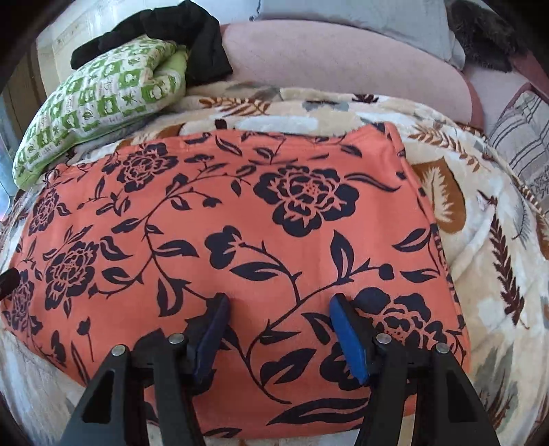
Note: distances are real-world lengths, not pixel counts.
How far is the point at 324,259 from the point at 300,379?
0.234ft

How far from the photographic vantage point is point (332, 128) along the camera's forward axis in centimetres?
25.0

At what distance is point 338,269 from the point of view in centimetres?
12.2

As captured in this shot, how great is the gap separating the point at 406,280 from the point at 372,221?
0.047 meters

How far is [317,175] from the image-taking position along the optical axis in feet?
0.555

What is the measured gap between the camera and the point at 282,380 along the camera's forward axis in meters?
0.091

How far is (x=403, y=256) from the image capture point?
119mm

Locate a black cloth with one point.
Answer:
[179, 31]

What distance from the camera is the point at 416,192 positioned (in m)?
0.148

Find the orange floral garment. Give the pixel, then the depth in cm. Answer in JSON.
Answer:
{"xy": [241, 241], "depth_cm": 13.3}

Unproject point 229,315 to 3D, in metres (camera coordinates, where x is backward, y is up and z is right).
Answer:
(-0.107, -0.040, -0.026)

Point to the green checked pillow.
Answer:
(100, 114)

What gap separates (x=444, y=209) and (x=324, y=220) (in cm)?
16.9

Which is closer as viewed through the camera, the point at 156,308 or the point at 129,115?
the point at 156,308

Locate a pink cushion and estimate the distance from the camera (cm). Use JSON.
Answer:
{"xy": [343, 66], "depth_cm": 29.5}

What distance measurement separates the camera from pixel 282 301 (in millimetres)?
114

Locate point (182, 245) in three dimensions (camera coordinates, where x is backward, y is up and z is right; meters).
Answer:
(-0.129, -0.002, -0.063)

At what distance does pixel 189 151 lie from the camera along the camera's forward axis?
0.646ft

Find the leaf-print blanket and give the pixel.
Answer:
(488, 261)

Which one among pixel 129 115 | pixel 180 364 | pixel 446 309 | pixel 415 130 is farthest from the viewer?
pixel 415 130

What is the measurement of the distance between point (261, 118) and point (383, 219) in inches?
8.30

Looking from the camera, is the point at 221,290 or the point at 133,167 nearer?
the point at 221,290
